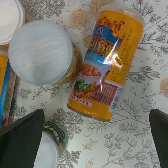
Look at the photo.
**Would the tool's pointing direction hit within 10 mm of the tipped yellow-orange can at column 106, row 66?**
no

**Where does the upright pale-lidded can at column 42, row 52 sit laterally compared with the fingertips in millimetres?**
Laterally, the upright pale-lidded can at column 42, row 52 lies away from the gripper tips by 63 mm to the left.

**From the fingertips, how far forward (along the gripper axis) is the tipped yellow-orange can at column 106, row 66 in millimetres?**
In the gripper's forward direction, the gap from the tips to the tipped yellow-orange can at column 106, row 66 measures 87 mm.

